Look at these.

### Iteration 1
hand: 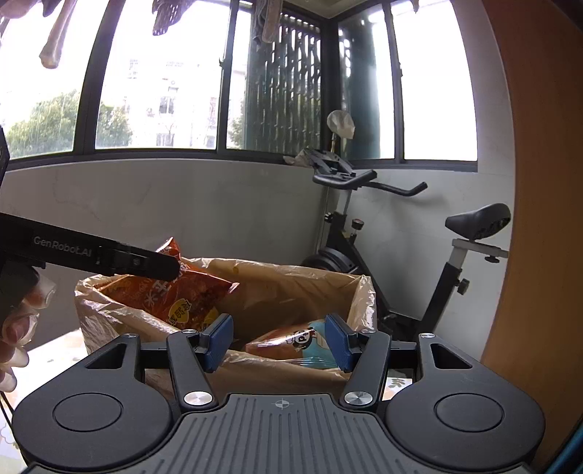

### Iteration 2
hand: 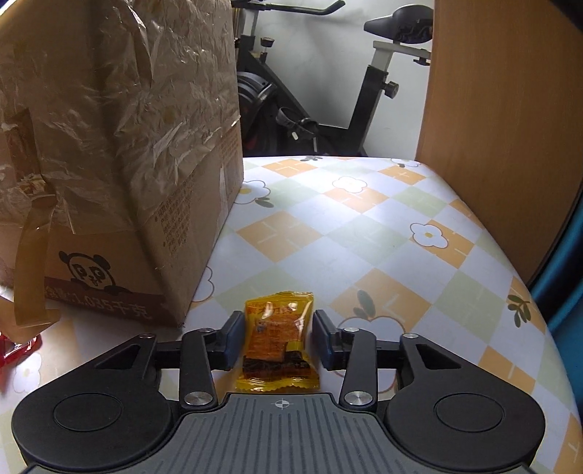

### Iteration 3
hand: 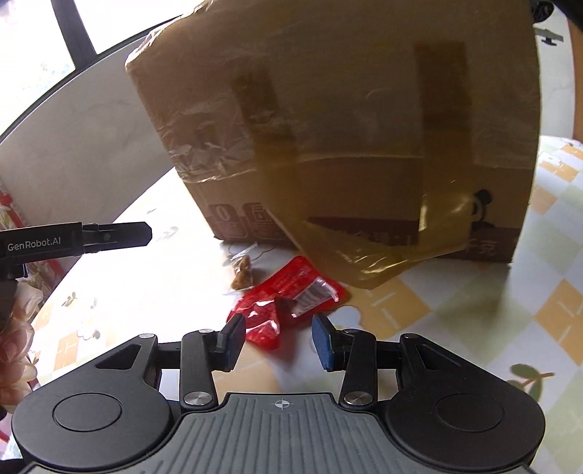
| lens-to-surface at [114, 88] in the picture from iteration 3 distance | 80 cm. |
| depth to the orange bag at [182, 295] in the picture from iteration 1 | 27 cm. |
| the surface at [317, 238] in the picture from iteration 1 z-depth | 164 cm. |
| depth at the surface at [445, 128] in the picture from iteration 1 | 107 cm. |
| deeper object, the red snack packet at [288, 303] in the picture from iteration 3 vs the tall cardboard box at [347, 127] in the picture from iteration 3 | The red snack packet. |
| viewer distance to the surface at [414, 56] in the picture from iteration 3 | 10 cm. |
